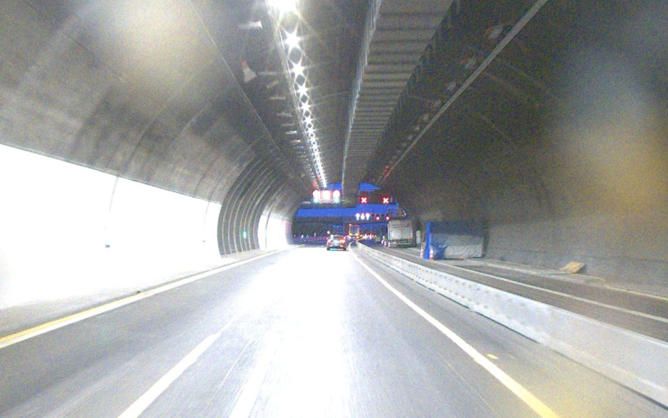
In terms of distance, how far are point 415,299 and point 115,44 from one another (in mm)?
8758

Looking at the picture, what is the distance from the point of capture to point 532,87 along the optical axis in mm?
32125

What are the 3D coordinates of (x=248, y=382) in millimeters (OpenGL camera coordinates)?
(-893, -1726, -9282)

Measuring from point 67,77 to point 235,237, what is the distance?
141 ft

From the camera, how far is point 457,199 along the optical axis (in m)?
68.6

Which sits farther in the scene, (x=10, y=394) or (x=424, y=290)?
(x=424, y=290)

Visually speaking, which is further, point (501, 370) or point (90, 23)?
point (90, 23)

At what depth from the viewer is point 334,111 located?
49575 mm

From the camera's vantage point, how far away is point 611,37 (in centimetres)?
2371

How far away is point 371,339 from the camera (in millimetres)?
13089

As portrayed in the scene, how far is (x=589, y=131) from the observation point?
31.4 m

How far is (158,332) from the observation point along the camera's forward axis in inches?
545

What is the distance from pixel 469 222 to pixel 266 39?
3308 cm

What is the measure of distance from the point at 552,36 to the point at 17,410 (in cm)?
2163

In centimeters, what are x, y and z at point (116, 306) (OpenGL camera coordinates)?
(-450, -193, -1844)

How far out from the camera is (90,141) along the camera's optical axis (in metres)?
22.2

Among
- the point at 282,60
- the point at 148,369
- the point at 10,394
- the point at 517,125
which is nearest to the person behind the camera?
the point at 10,394

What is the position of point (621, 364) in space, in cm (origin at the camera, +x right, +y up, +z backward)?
(306, -158, -946)

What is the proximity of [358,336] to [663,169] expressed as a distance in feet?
55.7

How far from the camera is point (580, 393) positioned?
343 inches

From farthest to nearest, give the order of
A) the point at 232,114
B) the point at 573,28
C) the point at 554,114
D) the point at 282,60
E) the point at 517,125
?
the point at 517,125 > the point at 232,114 > the point at 554,114 > the point at 282,60 > the point at 573,28

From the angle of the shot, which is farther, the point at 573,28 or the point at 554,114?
the point at 554,114

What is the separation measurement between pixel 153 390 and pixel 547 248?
3540cm
